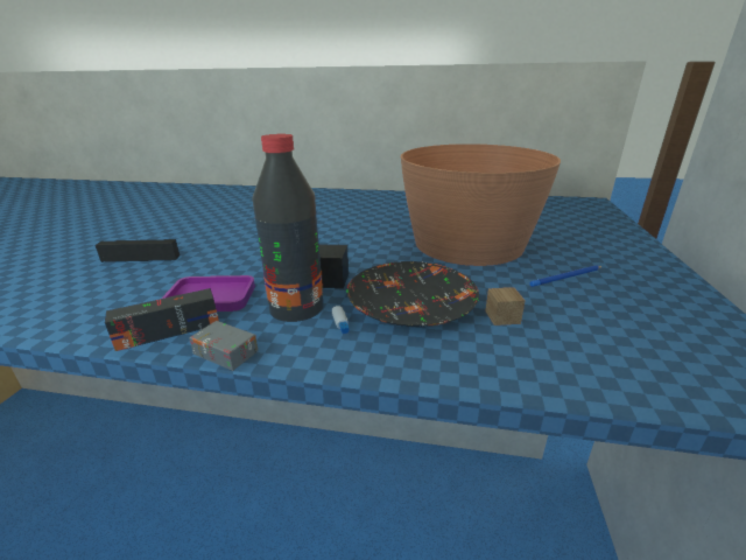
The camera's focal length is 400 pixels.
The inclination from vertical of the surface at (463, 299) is 67 degrees.
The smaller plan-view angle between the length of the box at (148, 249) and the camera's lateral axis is 2 degrees.
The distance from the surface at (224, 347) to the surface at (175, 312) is 0.083 metres.
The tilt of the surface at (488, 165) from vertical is 10 degrees.
